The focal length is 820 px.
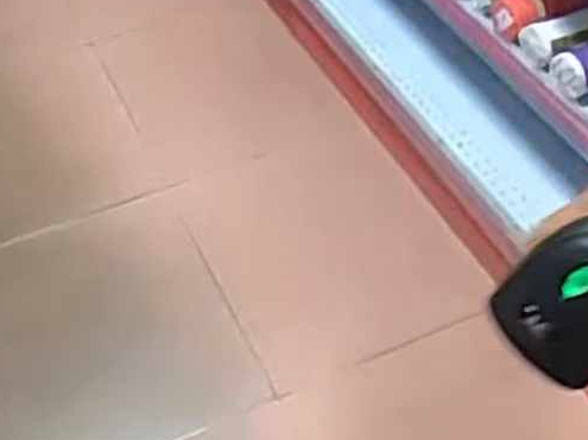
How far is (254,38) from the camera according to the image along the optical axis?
189.4cm

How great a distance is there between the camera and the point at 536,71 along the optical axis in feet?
4.668

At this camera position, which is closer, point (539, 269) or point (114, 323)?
point (539, 269)

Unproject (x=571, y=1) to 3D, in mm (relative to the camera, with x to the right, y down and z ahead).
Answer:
(471, -378, 1454)

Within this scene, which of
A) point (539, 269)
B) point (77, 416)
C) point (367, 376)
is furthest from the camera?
point (367, 376)

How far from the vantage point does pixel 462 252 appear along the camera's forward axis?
1640 millimetres

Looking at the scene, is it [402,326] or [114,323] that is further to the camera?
[402,326]

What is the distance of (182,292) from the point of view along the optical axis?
1442 mm

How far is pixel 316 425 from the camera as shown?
1449 mm

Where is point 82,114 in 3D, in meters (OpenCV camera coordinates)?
(-0.462, -0.230, 1.741)

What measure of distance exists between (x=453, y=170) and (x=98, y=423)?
799 mm

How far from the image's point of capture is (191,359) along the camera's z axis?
4.626 ft

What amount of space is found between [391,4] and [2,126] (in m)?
0.902

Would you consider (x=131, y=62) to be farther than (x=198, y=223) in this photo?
Yes

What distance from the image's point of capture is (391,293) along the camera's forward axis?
61.92 inches

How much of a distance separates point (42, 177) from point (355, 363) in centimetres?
75.0

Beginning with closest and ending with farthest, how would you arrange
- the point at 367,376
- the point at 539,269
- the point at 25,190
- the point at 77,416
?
the point at 539,269
the point at 77,416
the point at 367,376
the point at 25,190

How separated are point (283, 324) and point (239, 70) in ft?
2.015

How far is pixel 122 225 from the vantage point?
1522 millimetres

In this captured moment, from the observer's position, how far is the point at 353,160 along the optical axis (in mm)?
1694

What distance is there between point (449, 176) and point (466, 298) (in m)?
0.229

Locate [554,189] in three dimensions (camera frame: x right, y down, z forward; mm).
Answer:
(421, -56, 1425)

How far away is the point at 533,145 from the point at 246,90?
609 mm
